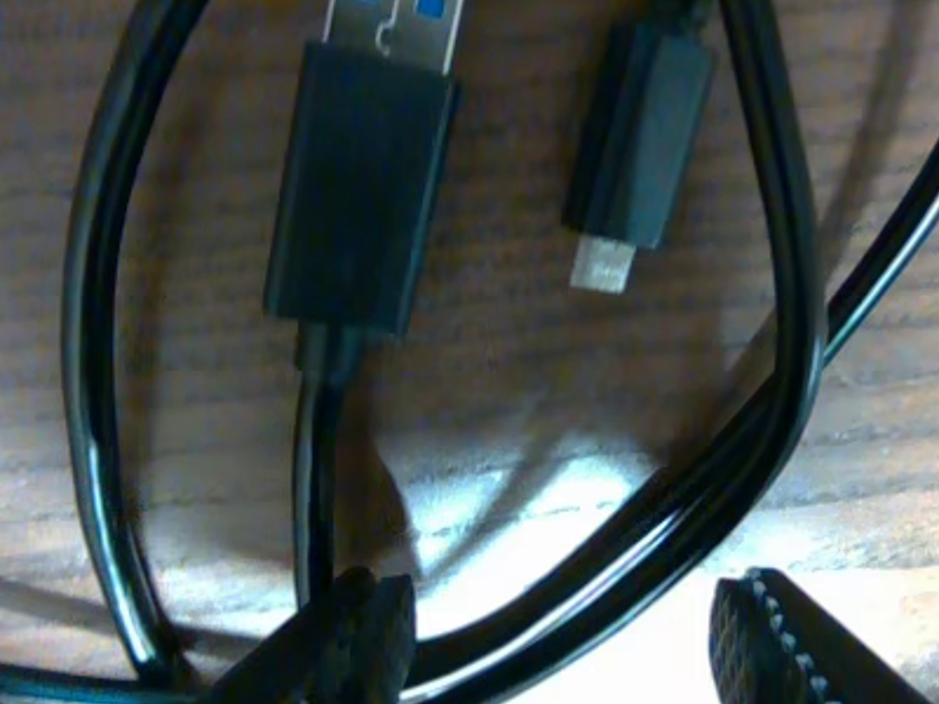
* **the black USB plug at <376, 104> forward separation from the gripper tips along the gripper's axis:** 0.6 cm
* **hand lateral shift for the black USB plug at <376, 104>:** Left: 1.8 cm
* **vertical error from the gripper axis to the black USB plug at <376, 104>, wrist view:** Up: 6.0 cm
